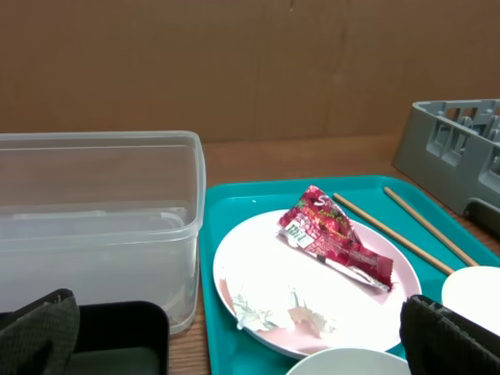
> Someone sees this photo directly on a screen. Which half, left or right, should they look at to find the grey rack at (484, 152)?
[A] right [B] left
[A]
> To get the grey rack at (484, 152) out of the picture by the shortest sideways route, do I slide it right or left?
[A] left [B] right
[B]
